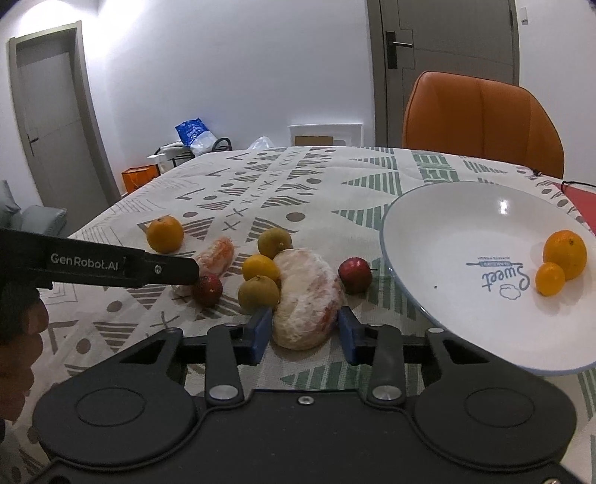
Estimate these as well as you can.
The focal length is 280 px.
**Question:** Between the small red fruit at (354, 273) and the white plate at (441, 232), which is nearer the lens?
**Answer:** the small red fruit

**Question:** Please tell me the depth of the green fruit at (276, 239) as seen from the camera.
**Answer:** 21.8 centimeters

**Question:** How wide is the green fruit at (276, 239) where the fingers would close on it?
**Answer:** 2.8 centimeters

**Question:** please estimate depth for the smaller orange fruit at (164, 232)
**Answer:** 24.2 centimeters

